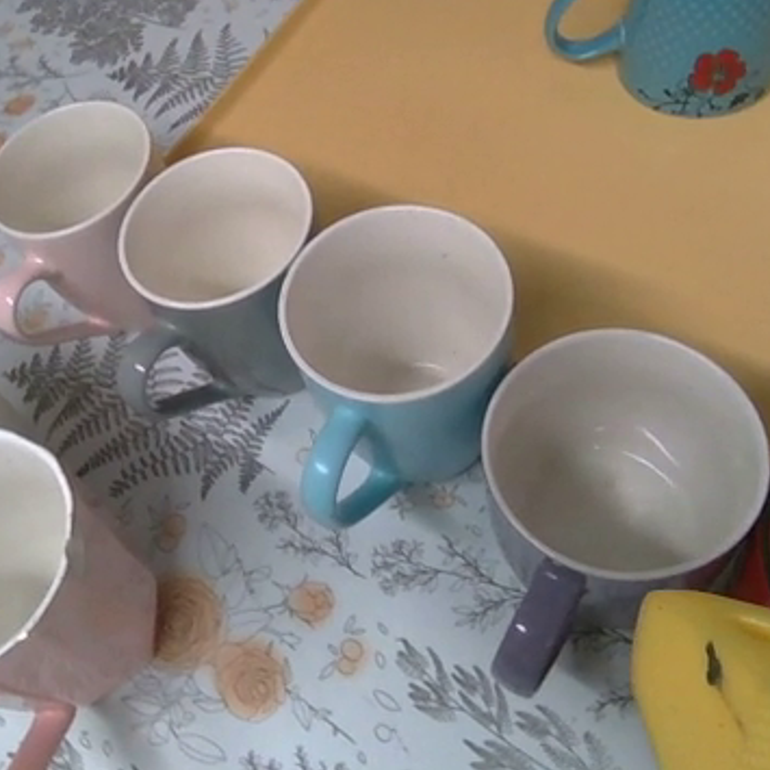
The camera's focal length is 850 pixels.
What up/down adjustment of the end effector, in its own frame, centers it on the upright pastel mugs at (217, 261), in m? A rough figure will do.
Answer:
down: 0.07
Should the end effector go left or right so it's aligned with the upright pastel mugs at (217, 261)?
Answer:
left
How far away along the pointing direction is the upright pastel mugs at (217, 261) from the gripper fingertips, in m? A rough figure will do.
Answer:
0.29
